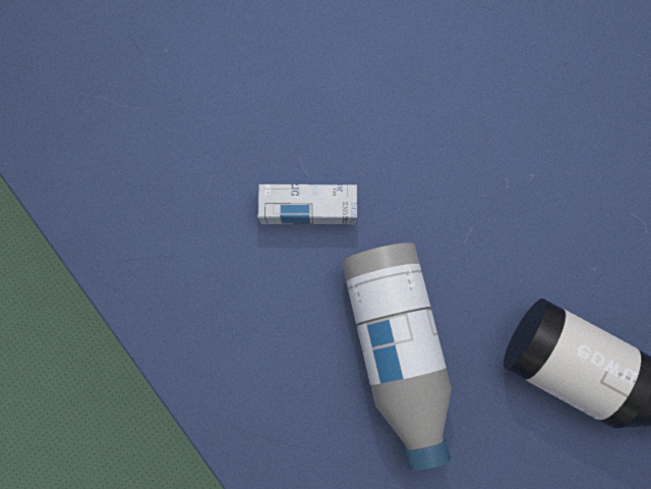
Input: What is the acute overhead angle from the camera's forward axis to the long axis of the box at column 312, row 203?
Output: about 90 degrees
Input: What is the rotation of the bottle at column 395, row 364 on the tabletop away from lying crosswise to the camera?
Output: about 77 degrees
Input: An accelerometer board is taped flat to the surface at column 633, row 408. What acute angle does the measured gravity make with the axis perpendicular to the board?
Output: about 29 degrees
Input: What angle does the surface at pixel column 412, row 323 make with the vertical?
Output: about 72 degrees
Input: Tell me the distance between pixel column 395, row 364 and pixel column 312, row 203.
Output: about 13 centimetres
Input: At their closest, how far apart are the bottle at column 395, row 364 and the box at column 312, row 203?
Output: about 3 centimetres
